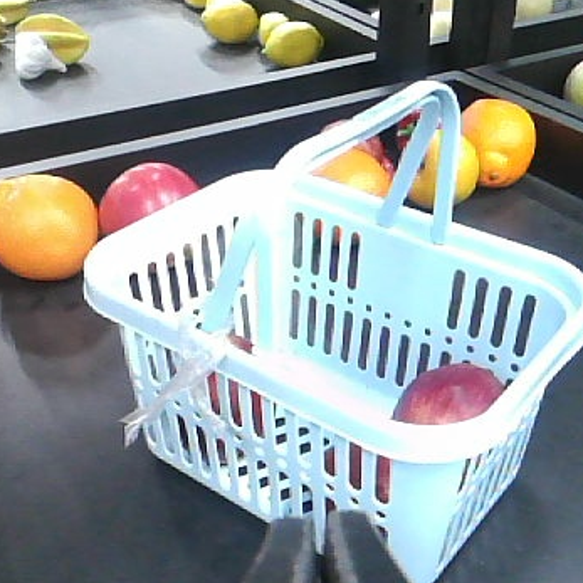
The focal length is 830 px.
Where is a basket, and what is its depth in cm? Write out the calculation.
Position in the image: (351, 289)
Edges: (229, 177), (478, 523)
Span in pixels = √((478 − 229)² + (523 − 177)²) = 426 px
True span ≈ 28.8 cm
Distance from the camera = focal length × true span ÷ span in pixels = 830 × 28.8 ÷ 426 = 56.1 cm
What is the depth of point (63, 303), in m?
0.734
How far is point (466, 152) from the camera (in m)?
0.846
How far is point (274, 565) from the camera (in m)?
0.098
